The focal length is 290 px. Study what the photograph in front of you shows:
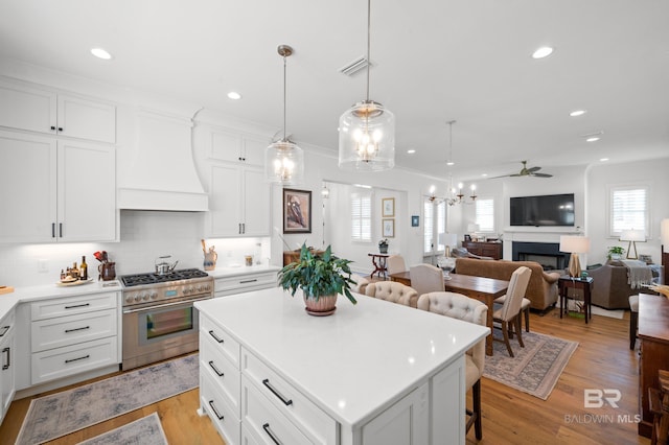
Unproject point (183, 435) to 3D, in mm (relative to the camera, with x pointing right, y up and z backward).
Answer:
(-1113, -1567, -2104)

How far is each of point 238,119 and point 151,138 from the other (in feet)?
3.67

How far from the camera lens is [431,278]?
3.64m

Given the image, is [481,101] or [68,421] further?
[481,101]

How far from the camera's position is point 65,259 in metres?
3.04

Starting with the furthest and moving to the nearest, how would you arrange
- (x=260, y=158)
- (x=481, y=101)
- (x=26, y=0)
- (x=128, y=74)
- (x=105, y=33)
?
1. (x=260, y=158)
2. (x=481, y=101)
3. (x=128, y=74)
4. (x=105, y=33)
5. (x=26, y=0)

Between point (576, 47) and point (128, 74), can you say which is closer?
point (576, 47)

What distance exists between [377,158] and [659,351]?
2373 millimetres

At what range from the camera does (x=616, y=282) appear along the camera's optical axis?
4809 mm

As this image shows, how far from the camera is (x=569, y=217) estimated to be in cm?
741

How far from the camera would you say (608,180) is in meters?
7.17

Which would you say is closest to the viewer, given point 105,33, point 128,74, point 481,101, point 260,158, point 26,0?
point 26,0

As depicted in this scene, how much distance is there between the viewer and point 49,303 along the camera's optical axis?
2564mm

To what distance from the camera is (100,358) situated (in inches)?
111

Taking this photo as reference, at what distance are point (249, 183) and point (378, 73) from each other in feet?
7.56

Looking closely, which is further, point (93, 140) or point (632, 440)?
point (93, 140)

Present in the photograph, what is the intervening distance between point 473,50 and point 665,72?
1994 millimetres

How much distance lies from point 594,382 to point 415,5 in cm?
368

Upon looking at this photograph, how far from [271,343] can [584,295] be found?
515cm

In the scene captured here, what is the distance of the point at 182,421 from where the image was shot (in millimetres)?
2250

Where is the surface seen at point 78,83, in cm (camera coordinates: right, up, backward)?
(-254, 139, -284)

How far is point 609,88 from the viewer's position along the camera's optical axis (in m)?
3.02

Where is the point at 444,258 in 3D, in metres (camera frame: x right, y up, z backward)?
(1.55, -0.51, -4.01)
